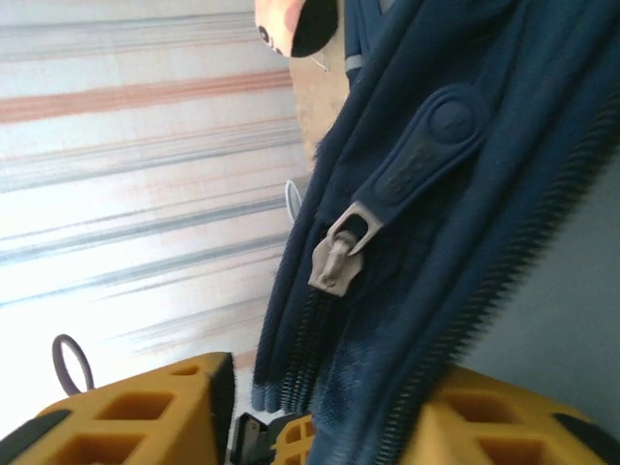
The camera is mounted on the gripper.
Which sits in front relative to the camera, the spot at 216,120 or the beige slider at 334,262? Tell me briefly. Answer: The beige slider at 334,262 is closer to the camera.
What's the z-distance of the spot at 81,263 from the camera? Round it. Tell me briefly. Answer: Roughly 64 cm.
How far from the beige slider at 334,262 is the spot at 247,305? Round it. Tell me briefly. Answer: About 69 cm, straight-line.
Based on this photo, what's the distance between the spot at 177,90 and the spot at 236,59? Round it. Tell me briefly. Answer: Around 12 cm, point to point.
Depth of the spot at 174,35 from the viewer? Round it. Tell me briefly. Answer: The spot at 174,35 sits about 63 cm away.
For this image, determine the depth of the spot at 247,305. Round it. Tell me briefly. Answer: Its depth is about 75 cm.
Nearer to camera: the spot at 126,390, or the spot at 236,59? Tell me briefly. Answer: The spot at 126,390, I think.
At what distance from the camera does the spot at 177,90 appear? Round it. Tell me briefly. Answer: 65 cm from the camera.
